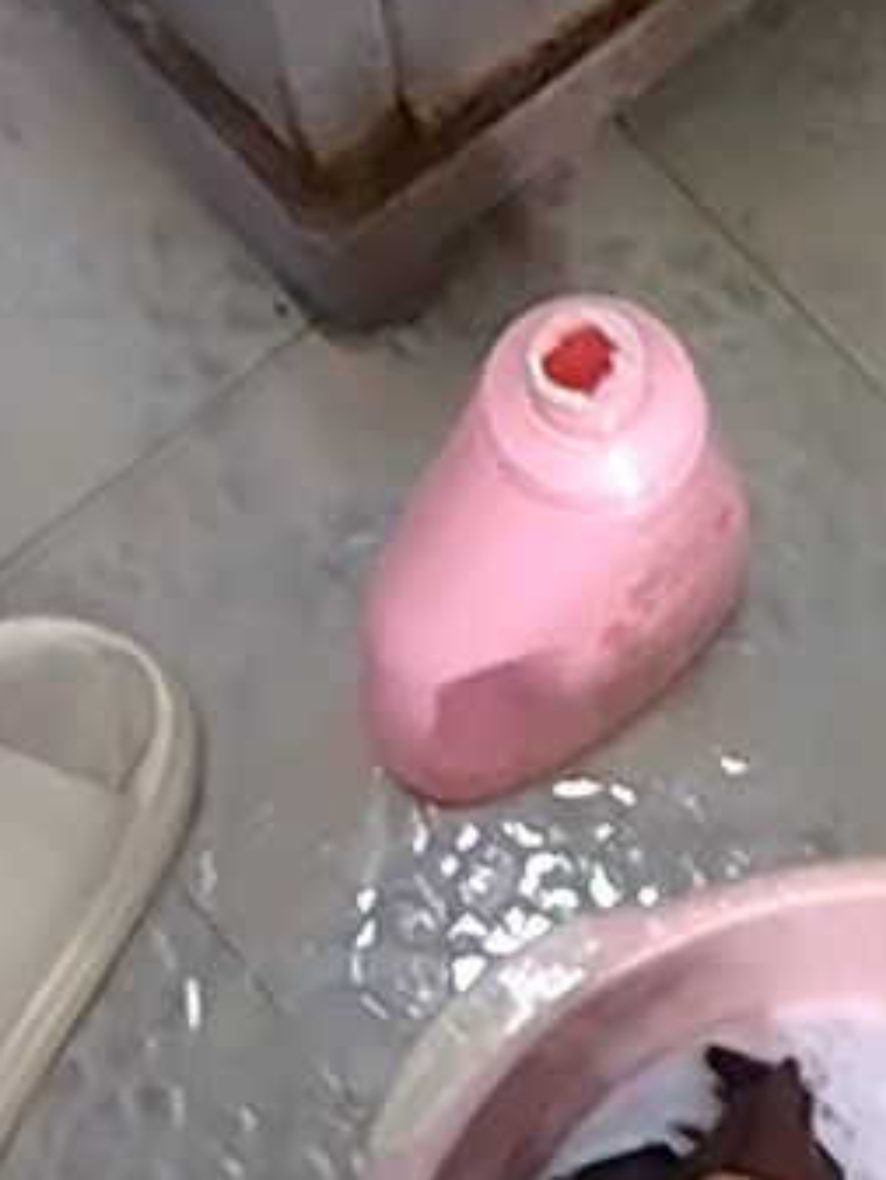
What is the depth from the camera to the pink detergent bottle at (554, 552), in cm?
60.0
